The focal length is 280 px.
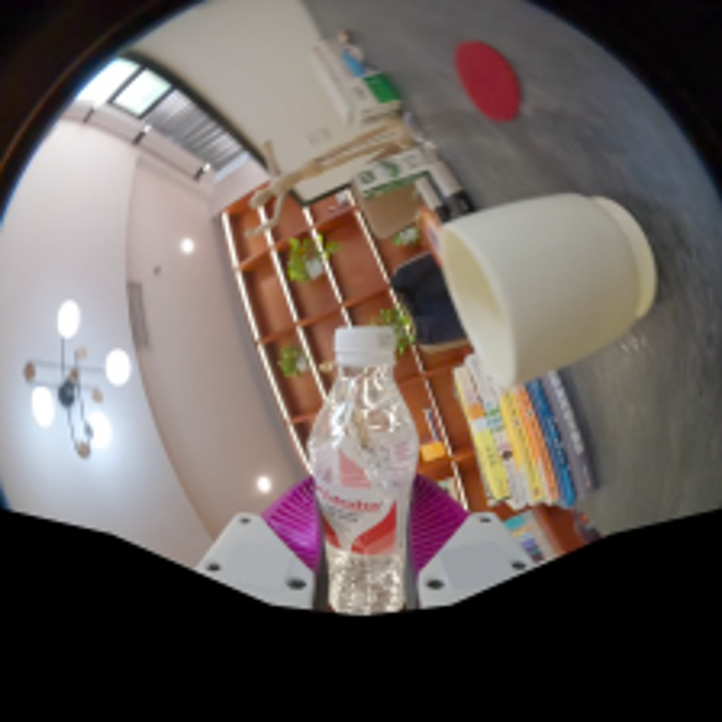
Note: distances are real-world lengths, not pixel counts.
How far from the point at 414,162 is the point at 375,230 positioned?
2.081 feet

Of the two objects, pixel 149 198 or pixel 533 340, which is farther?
pixel 149 198

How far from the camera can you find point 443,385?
2423 mm

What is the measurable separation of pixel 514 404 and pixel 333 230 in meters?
2.53

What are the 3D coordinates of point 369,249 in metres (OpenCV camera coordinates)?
(0.062, -0.986, 2.393)

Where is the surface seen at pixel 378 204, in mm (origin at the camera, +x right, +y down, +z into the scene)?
(65, -604, 979)

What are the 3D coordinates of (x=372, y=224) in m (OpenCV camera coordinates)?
(0.039, -0.526, 1.002)

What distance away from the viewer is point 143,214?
1541 millimetres

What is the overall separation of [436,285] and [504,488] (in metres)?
0.77

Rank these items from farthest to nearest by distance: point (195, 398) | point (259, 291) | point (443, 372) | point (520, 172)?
1. point (259, 291)
2. point (443, 372)
3. point (195, 398)
4. point (520, 172)

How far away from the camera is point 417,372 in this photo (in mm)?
2410

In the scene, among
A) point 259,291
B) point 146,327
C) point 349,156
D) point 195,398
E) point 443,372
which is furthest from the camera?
point 259,291

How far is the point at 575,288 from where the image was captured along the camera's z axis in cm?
8.4

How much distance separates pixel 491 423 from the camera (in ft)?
1.09

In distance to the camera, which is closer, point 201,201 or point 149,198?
point 149,198

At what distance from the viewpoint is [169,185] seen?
188.4 centimetres

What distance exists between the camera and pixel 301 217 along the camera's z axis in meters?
2.49

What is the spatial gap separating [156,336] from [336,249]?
1.63m

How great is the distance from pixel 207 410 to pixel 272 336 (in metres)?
0.94

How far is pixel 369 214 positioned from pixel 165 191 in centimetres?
237.4

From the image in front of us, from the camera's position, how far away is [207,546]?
118.9 cm

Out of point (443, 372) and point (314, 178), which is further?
point (443, 372)

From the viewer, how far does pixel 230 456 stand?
1.85 metres
